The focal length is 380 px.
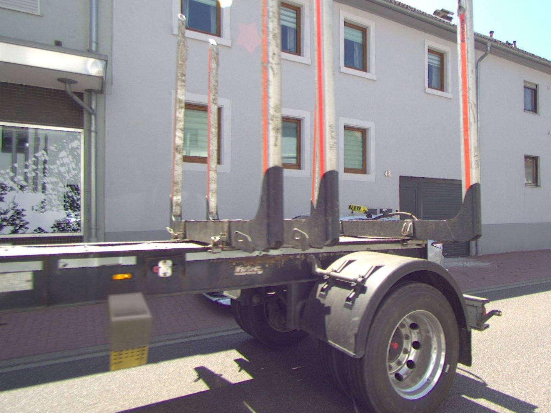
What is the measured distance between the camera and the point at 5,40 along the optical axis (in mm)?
1589

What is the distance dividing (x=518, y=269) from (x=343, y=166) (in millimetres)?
9016

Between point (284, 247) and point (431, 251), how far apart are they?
127 centimetres

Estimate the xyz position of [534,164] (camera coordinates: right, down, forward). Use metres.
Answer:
(10.10, -1.60, 14.07)

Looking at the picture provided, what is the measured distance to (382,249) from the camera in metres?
3.28

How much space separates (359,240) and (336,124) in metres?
0.84

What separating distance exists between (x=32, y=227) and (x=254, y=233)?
1.74 meters

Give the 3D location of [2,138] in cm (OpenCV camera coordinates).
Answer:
(-110, -27, 161)

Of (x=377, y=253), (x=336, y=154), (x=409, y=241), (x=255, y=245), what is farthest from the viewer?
(x=409, y=241)

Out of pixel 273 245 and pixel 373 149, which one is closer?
pixel 373 149

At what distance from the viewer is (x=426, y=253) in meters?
3.26

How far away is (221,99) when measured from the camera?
4.43m

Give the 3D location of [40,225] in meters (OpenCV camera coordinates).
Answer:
(-2.06, 0.17, 3.51)

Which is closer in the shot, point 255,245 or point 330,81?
point 330,81

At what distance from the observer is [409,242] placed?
12.1 ft

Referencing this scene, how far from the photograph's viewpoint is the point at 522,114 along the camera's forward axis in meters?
13.6

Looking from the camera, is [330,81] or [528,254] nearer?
[330,81]

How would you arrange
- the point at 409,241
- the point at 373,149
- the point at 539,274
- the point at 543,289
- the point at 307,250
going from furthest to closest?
the point at 539,274, the point at 543,289, the point at 409,241, the point at 307,250, the point at 373,149

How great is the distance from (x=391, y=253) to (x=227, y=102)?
8.19 ft

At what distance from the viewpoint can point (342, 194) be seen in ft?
7.72

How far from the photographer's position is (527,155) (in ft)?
46.9

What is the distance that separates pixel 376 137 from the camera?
101 inches

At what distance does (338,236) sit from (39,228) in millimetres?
2617
